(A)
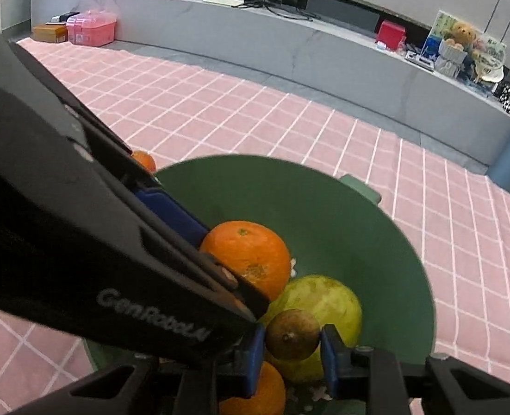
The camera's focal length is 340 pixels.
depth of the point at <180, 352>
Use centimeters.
8.0
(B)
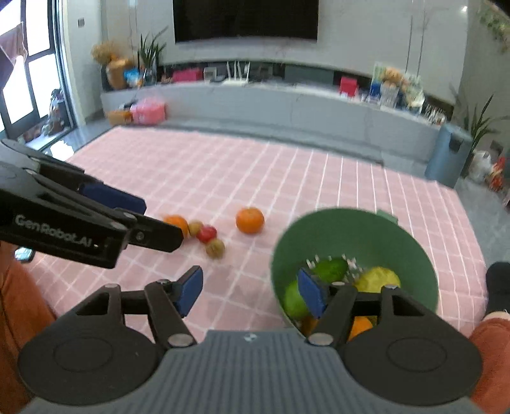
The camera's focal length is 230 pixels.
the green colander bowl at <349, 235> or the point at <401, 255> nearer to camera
point at <401, 255>
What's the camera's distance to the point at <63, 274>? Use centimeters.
30.0
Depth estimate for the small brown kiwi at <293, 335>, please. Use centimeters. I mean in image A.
13.7
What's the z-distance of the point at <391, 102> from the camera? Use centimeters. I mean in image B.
138.7
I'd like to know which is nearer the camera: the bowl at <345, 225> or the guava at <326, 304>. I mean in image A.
guava
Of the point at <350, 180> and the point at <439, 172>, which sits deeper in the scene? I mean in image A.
point at <439, 172>
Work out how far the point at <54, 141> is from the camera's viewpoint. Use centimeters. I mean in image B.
200.6
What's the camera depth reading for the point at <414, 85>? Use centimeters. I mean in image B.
126.5
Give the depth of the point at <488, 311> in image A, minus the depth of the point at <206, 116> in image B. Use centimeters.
-161.3
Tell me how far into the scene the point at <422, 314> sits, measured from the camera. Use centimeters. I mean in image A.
17.2
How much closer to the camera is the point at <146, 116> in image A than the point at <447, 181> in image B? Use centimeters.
70.6
